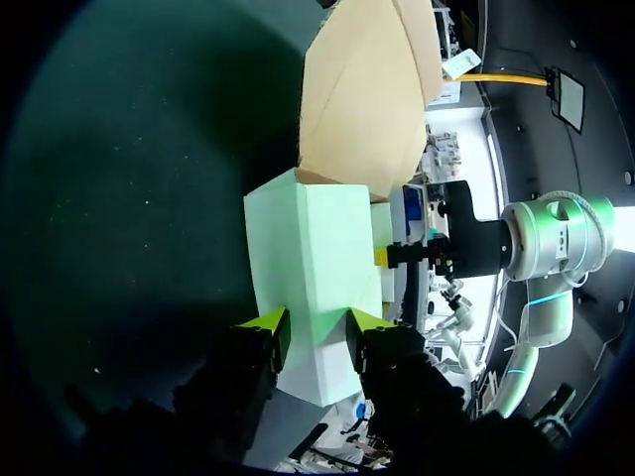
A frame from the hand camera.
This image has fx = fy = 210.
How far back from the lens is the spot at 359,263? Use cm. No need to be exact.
12 centimetres.

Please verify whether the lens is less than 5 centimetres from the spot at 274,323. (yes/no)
No.

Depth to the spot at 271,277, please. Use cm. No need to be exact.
11 centimetres.

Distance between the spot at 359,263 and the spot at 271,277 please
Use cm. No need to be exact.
5 centimetres.

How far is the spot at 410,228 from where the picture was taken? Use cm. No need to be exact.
429 centimetres.

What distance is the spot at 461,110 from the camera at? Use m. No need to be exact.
3.25 metres.

